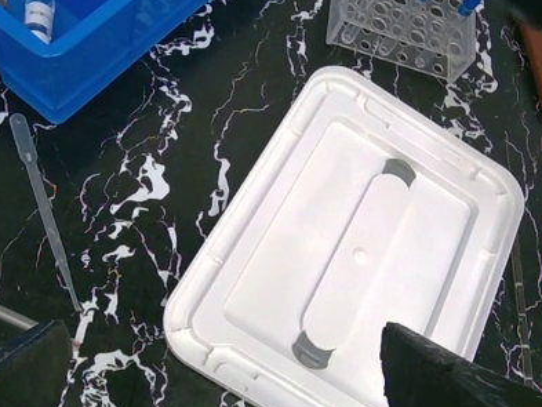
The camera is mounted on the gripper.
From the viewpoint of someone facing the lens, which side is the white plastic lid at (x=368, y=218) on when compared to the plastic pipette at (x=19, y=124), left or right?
Left.
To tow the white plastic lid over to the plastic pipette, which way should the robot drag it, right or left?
Left.
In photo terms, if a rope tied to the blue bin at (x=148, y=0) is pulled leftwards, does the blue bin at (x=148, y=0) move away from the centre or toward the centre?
Away from the centre.
